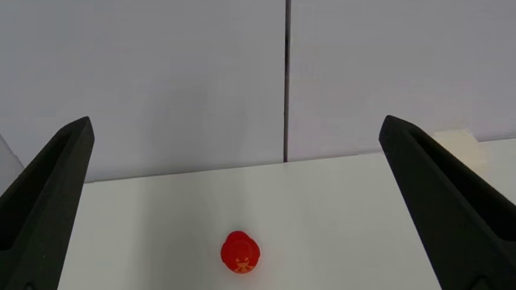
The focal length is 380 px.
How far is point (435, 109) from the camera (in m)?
0.52
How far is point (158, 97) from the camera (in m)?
0.49
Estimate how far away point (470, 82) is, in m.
0.49
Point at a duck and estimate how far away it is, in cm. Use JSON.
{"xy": [240, 251], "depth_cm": 44.2}
